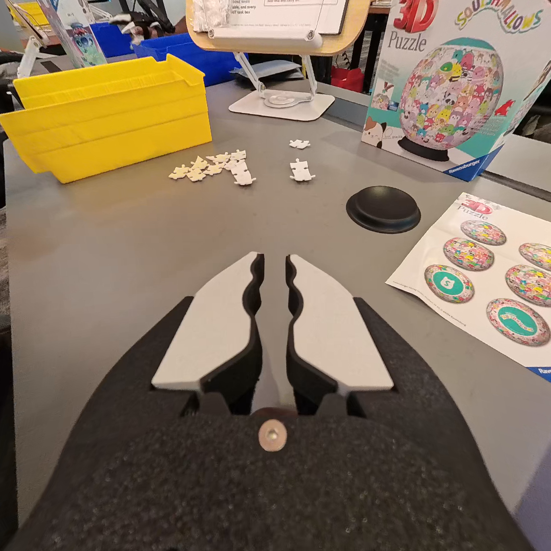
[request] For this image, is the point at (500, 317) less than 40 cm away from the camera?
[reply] Yes.
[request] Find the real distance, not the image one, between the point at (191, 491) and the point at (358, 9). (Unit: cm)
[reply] 56.6 cm.
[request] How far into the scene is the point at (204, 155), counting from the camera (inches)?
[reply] 16.6 in.
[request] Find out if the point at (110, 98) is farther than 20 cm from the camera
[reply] Yes.
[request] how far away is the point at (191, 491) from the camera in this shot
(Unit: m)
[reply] 0.041 m.
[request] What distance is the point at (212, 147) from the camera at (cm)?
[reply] 43.8 cm.
